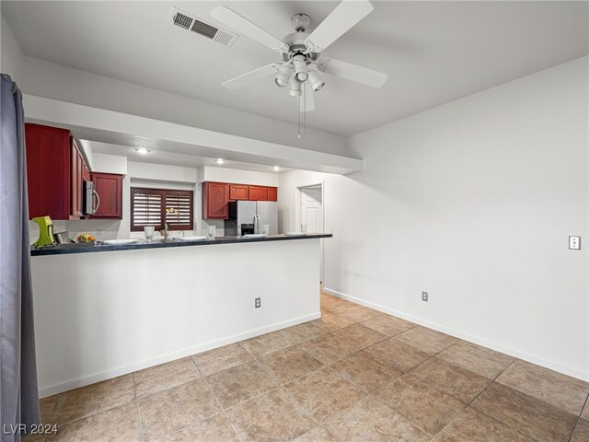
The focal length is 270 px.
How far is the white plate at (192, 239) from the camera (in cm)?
273.8
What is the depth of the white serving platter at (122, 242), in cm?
249.0
